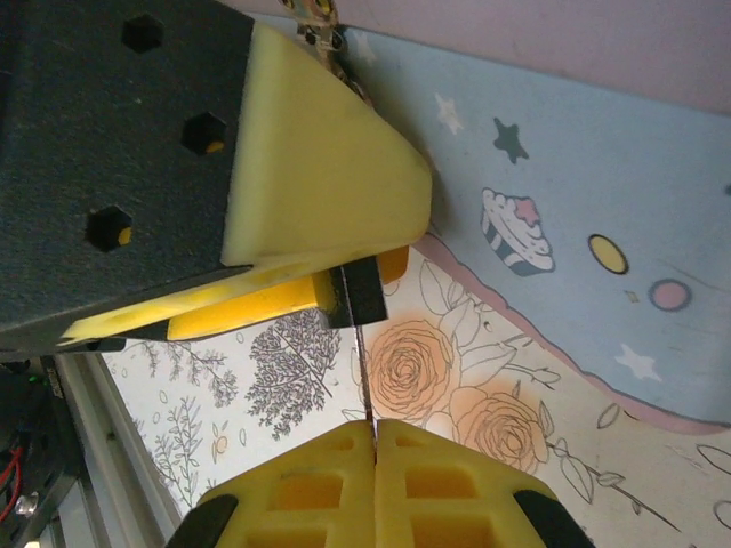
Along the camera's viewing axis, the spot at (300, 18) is eight centimetres out.
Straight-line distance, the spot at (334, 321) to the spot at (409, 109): four centimetres.
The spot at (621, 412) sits twelve centimetres from the camera.
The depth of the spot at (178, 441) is twenty-two centimetres.
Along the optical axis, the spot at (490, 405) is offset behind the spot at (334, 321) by five centimetres.
